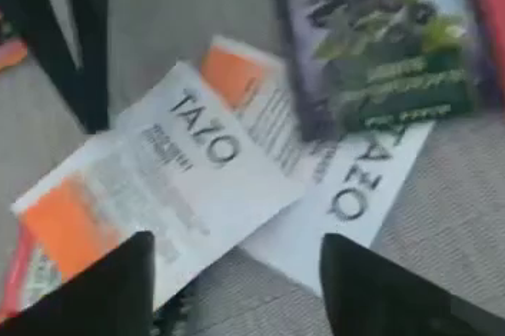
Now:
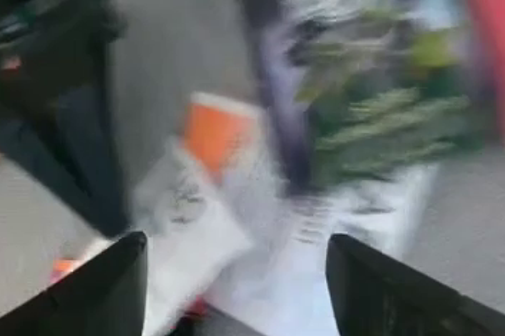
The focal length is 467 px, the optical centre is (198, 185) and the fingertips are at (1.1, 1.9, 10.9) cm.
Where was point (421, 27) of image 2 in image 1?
[431, 10]
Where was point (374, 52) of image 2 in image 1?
[389, 25]
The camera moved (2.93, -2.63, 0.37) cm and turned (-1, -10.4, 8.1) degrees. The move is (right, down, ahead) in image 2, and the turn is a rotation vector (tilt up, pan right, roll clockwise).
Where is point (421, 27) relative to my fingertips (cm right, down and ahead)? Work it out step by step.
In image 1: (431, 10)
Lens distortion: small
With the camera's turn undone = (431, 10) rotated by (1, 10.4, -8.1) degrees = (518, -61)
Parallax in x = 518 − 421 = 97 px
Pixels from centre = 518 − 198 = 320 px
Depth = (focal length × move right − pixels from centre × move ahead) ÷ parallax = (467 × 2.93 − 320 × 0.37) ÷ 97 = (1368.31 − 118.4) ÷ 97 = 1249.91 ÷ 97 = 12.9 cm
Right of the camera = (x − centre x) × depth ÷ focal length = (421 − 198) × 12.9 ÷ 467 = 6.2 cm
Down from the camera = (y − centre y) × depth ÷ focal length = (27 − 185) × 12.9 ÷ 467 = -4.4 cm
Offset = (right, down, depth) − fingertips = (6.2, -4.4, 12.9) − (1.1, 1.9, 10.9) = (5.1, -6.3, 2.0) cm
Between the fingers? no
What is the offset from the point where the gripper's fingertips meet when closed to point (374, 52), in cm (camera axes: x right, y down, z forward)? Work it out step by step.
In image 1: (389, 25)
Lens distortion: small
With the camera's turn undone = (389, 25) rotated by (1, 10.4, -8.1) degrees = (470, -34)
Parallax in x = 470 − 374 = 96 px
Pixels from centre = 470 − 198 = 272 px
Depth = (focal length × move right − pixels from centre × move ahead) ÷ parallax = (467 × 2.93 − 272 × 0.37) ÷ 96 = (1368.31 − 100.64) ÷ 96 = 1267.67 ÷ 96 = 13.2 cm
Right of the camera = (x − centre x) × depth ÷ focal length = (374 − 198) × 13.2 ÷ 467 = 5.0 cm
Down from the camera = (y − centre y) × depth ÷ focal length = (52 − 185) × 13.2 ÷ 467 = -3.8 cm
Offset = (right, down, depth) − fingertips = (5.0, -3.8, 13.2) − (1.1, 1.9, 10.9) = (3.9, -5.7, 2.3) cm
Between the fingers? no
